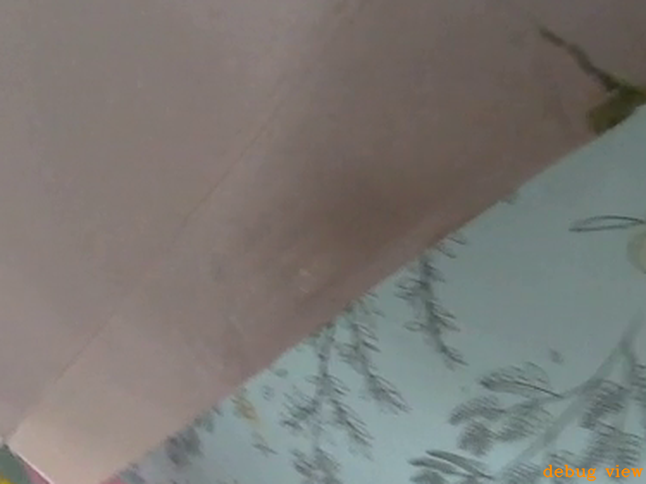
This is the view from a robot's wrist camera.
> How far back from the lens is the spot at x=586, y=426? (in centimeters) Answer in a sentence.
The camera is 13.6 centimeters from the spot at x=586, y=426.
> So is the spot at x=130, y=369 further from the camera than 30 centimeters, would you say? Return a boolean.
False
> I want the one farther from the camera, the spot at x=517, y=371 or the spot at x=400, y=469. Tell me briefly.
Farther: the spot at x=400, y=469
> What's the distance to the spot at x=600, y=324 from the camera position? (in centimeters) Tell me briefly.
Close to 12.3 centimeters.
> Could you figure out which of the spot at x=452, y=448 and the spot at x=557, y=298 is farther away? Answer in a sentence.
The more distant is the spot at x=452, y=448.
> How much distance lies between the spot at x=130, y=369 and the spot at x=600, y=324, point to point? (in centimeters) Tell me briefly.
Around 9.9 centimeters, point to point.
